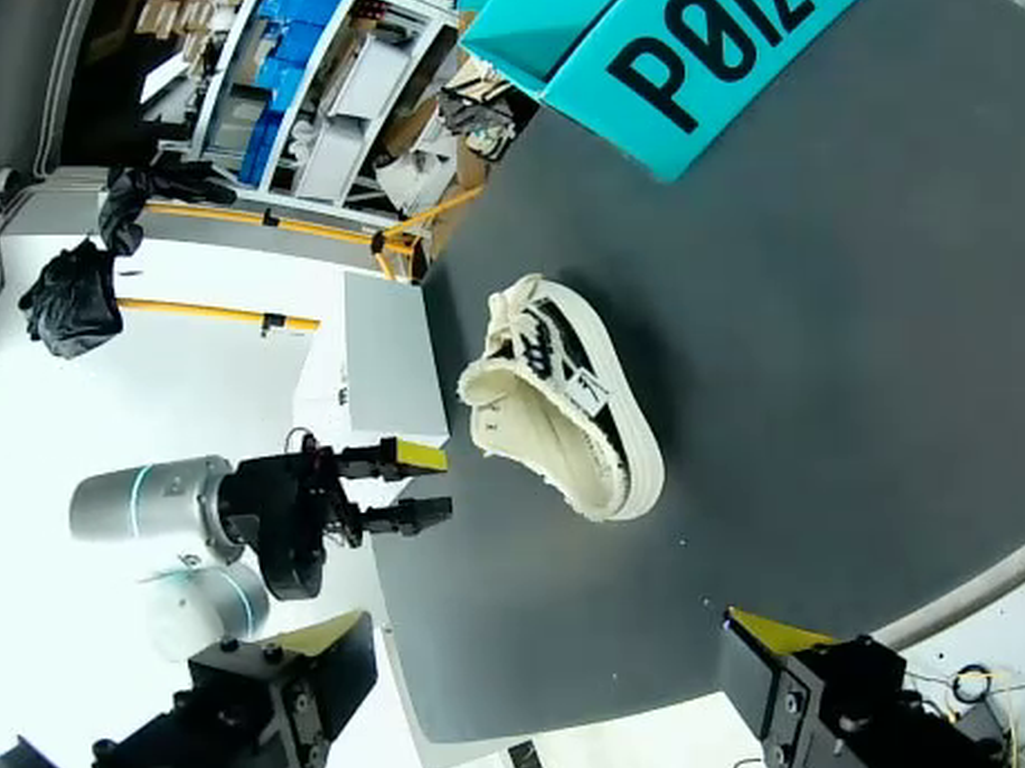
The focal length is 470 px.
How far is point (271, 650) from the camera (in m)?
0.077
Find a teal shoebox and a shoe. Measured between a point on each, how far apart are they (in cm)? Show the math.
Teal shoebox: pixel (623, 61), depth ≈ 24.4 cm
Shoe: pixel (513, 392), depth ≈ 39.5 cm
Offset across the image ≈ 24.0 cm
Depth offset = 39.5 - 24.4 = 15.1 cm
Total distance = √(offset across the image² + depth offset²) = √(24.0² + 15.1²) = 28.4 cm
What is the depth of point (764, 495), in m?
0.301
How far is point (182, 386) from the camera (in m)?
1.451
